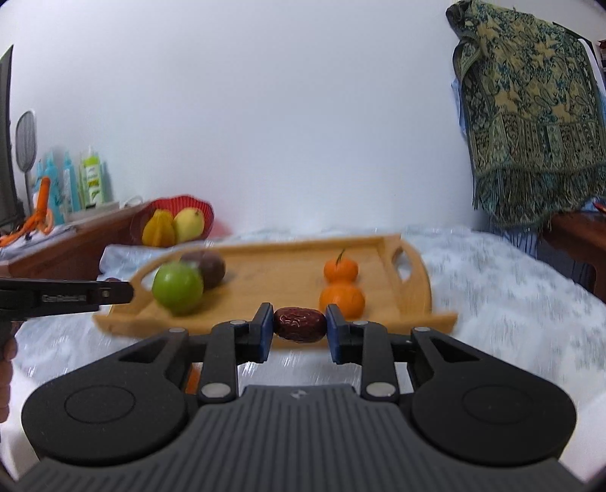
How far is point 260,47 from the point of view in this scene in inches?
25.05

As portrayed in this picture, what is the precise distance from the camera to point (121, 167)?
77.4cm

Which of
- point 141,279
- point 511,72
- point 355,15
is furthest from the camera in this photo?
point 355,15

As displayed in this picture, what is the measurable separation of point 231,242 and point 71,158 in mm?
808

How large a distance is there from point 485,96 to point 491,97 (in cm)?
2.7

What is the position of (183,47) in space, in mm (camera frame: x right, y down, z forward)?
(-355, -589, 647)

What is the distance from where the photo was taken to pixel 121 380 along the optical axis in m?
0.052

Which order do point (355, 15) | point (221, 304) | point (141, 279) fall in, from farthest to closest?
point (355, 15) → point (141, 279) → point (221, 304)

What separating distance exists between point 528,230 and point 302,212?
60.4 centimetres

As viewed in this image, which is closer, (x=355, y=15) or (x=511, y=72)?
(x=511, y=72)

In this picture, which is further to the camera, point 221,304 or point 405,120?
point 405,120

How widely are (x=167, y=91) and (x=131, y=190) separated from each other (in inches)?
13.41

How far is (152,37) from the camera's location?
2.098ft

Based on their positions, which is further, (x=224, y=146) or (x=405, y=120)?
(x=224, y=146)

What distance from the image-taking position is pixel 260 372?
0.207m

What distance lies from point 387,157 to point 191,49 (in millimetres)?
656

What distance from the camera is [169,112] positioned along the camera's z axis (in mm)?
711

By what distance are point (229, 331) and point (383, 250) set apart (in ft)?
1.127

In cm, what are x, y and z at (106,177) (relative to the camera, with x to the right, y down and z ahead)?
(-67.5, -22.2, 79.1)

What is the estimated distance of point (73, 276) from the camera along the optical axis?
436 mm

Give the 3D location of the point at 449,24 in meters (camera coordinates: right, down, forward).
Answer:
(0.429, -0.629, 0.547)

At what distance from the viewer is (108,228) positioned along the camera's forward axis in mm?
548

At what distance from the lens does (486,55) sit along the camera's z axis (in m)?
0.502
